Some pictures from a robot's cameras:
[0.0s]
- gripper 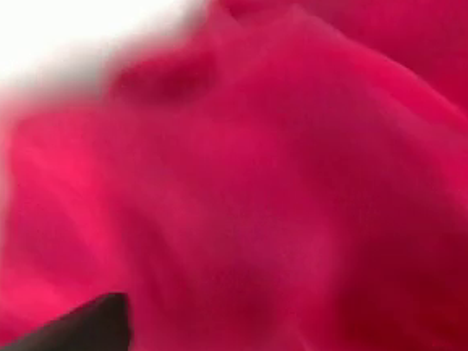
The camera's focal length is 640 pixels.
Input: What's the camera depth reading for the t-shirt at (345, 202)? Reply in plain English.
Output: The estimated depth of the t-shirt at (345, 202) from the camera is 6.1 inches.
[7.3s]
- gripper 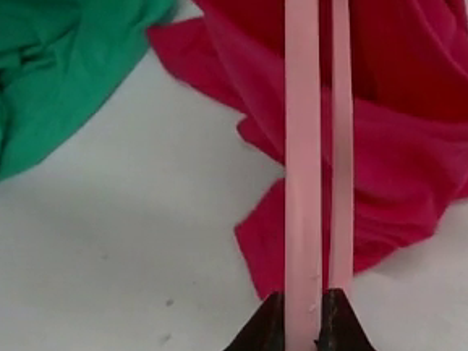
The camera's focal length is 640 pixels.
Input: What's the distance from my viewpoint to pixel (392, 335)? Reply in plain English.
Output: From the viewpoint of this photo, pixel (392, 335) is 16.3 inches away.
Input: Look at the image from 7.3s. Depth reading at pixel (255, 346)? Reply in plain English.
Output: The depth of pixel (255, 346) is 4.1 inches.
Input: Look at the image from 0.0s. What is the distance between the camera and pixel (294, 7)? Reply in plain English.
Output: From the lens, pixel (294, 7) is about 7.3 inches away.
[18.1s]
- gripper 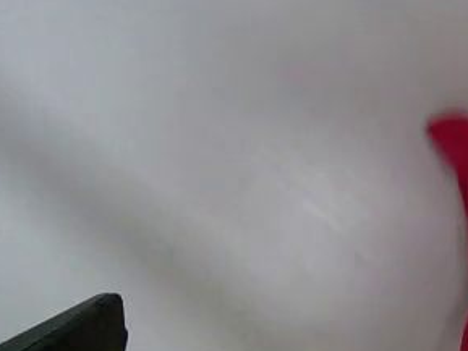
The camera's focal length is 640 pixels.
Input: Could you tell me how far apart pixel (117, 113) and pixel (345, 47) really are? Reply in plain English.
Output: The vector from pixel (117, 113) to pixel (345, 47) has a length of 5.3 inches.
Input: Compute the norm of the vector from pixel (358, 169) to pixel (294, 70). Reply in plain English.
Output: The direct distance between pixel (358, 169) and pixel (294, 70) works out to 2.7 inches.
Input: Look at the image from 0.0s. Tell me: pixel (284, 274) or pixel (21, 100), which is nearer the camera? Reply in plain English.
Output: In the depth comparison of pixel (284, 274) and pixel (21, 100), the closer one is pixel (284, 274).
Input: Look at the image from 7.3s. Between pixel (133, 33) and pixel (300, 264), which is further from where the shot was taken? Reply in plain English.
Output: Comparing pixel (300, 264) with pixel (133, 33), the object at greater depth is pixel (133, 33).
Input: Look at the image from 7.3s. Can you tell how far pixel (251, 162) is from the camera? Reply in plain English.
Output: The z-distance from the camera to pixel (251, 162) is 20.1 inches.
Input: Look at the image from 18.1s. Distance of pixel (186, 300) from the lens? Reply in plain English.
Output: The distance between the lens and pixel (186, 300) is 13.8 inches.
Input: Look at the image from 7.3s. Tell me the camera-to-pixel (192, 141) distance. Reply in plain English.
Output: The range from the camera to pixel (192, 141) is 21.2 inches.
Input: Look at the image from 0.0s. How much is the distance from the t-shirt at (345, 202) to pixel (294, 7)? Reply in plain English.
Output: The estimated distance from pixel (294, 7) to the t-shirt at (345, 202) is 2.5 inches.
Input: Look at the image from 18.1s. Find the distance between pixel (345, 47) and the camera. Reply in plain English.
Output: The estimated depth of pixel (345, 47) from the camera is 14.8 inches.
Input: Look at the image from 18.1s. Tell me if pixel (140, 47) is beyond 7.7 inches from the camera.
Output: Yes.
